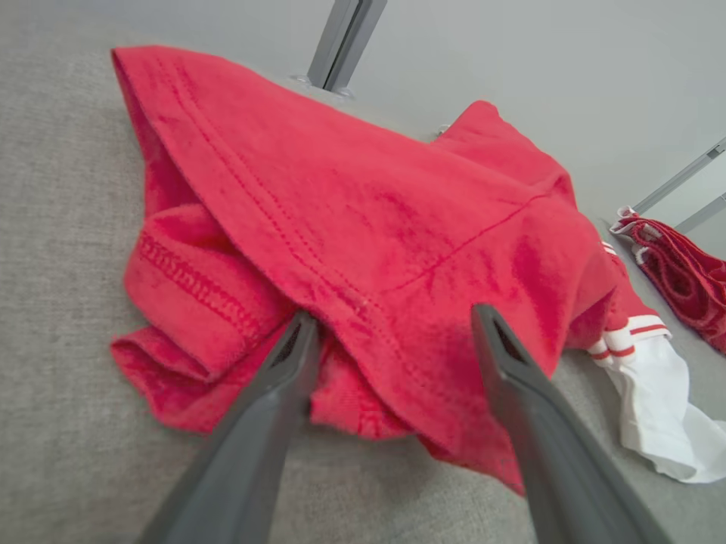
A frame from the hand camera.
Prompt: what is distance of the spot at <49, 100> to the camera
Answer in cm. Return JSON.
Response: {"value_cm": 15.2}

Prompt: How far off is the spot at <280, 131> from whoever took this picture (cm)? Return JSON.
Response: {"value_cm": 12.8}

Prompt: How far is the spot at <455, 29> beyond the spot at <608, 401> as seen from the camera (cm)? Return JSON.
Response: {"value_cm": 33.1}

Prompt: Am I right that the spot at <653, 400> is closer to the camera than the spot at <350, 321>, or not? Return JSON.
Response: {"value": false}

